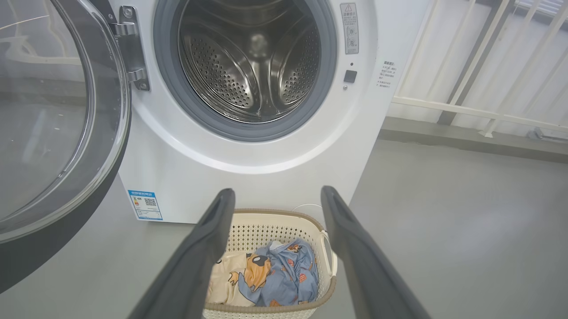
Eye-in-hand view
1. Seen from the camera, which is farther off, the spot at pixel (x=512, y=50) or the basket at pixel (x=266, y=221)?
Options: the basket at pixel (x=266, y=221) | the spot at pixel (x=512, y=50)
the spot at pixel (x=512, y=50)
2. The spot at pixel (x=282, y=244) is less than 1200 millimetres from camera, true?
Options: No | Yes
Yes
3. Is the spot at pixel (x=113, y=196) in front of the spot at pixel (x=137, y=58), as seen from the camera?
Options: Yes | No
No
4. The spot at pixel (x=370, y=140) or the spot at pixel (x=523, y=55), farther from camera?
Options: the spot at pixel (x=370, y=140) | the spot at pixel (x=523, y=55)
the spot at pixel (x=523, y=55)
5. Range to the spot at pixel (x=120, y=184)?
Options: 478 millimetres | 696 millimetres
696 millimetres
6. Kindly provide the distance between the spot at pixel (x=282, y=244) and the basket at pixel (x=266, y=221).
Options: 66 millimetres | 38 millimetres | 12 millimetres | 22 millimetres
66 millimetres
